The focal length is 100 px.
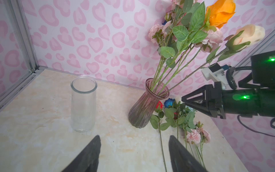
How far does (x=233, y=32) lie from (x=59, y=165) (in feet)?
3.07

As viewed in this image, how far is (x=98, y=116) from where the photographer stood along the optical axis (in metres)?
0.43

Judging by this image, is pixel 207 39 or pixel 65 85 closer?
pixel 207 39

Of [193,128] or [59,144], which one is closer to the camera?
[59,144]

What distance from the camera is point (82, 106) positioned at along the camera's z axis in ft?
0.94

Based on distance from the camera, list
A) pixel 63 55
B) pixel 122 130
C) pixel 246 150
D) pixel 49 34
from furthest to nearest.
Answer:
pixel 246 150 > pixel 63 55 > pixel 49 34 > pixel 122 130

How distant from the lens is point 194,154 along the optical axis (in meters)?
0.46

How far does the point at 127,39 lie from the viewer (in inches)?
19.51

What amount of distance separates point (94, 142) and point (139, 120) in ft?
1.18

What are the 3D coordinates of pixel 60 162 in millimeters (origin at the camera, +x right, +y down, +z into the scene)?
(-219, 215, 289)

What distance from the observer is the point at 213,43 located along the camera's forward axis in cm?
28.2

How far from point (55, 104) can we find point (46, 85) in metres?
0.12

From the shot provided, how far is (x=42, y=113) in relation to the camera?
363 millimetres

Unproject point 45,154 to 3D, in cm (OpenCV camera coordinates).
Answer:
(-26.7, 19.3, 28.9)

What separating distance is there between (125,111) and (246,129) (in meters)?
0.74

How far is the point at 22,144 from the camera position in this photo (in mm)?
288

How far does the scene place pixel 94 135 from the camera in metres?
0.37
